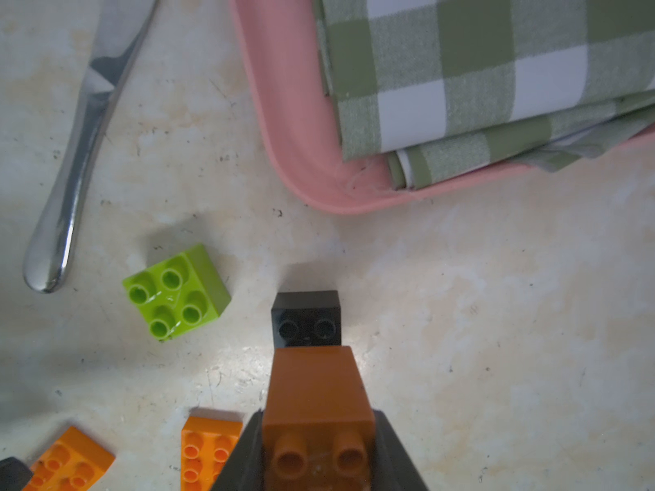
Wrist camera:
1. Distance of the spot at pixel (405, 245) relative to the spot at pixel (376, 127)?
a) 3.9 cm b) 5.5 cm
b) 5.5 cm
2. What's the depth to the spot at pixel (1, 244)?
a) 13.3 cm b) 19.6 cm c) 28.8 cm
a) 13.3 cm
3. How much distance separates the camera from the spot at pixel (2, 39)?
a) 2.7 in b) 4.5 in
b) 4.5 in
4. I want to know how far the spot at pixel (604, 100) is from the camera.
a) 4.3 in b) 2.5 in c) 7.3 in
a) 4.3 in
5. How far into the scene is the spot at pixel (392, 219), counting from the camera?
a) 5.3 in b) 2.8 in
a) 5.3 in
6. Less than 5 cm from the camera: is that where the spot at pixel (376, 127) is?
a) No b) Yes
a) No
